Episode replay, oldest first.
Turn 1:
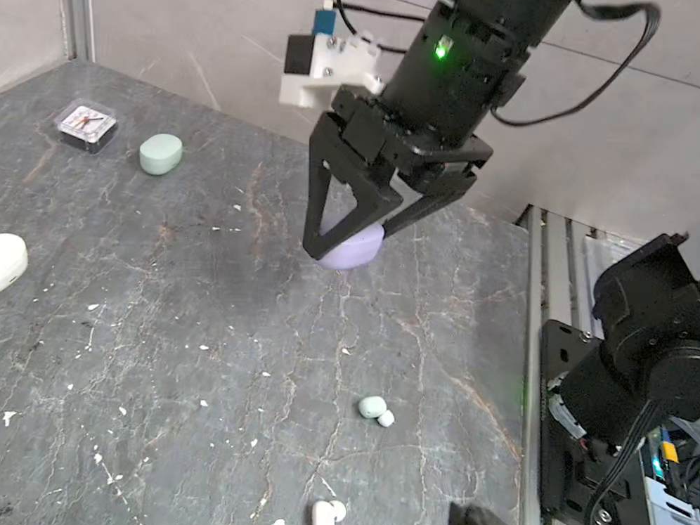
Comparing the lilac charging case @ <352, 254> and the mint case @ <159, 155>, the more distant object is the mint case.
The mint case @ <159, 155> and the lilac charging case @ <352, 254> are 31 centimeters apart.
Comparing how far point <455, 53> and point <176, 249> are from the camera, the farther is point <176, 249>.
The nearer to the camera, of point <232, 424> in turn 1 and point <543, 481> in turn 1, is point <232, 424> in turn 1.
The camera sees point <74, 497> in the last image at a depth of 27 centimeters.
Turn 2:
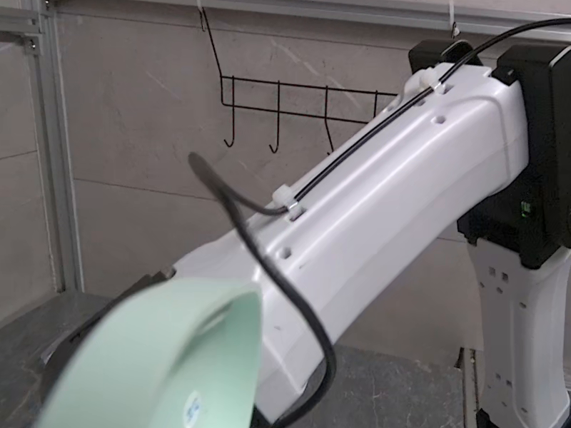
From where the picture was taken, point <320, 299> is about 20 centimeters away.
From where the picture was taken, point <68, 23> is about 84 centimeters away.
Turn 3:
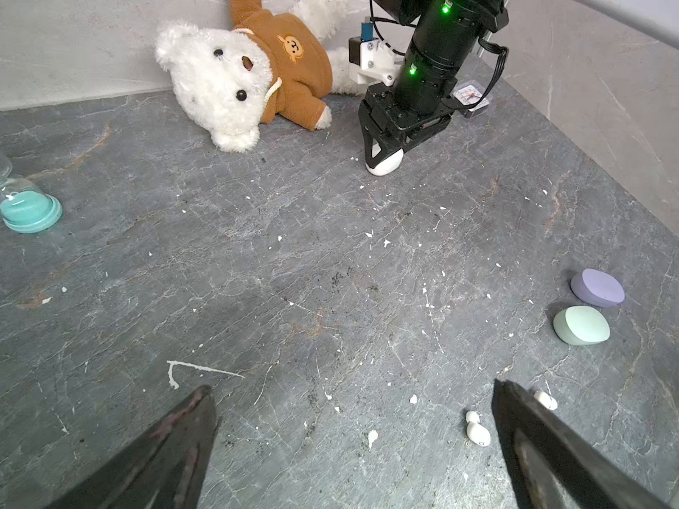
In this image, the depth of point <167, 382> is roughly 27 centimeters.
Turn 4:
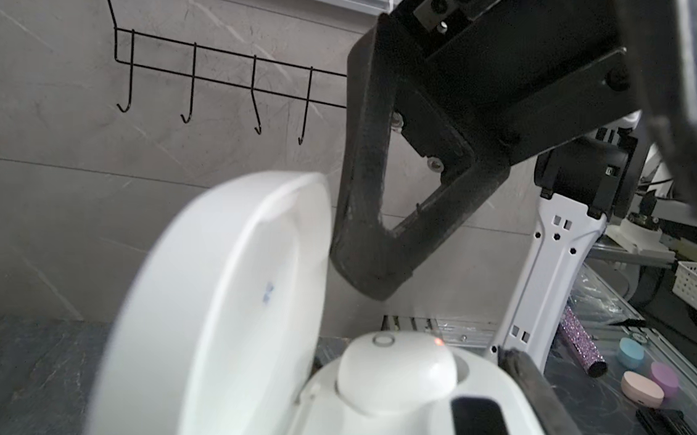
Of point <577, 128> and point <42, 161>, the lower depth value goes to point <577, 128>.
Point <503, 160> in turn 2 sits 24 centimeters from the camera.
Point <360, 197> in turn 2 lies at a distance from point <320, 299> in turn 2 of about 4 centimeters.
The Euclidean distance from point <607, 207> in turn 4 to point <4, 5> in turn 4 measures 72 centimeters.
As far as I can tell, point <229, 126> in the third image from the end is 79 centimeters from the camera.
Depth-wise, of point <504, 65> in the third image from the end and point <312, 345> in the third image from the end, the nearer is point <312, 345> in the third image from the end.
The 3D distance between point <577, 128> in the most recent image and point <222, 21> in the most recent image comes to 54 centimeters.
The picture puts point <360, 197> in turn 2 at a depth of 21 centimeters.
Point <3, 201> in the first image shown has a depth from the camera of 42 centimeters.
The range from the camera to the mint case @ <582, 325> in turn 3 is 32 centimeters.
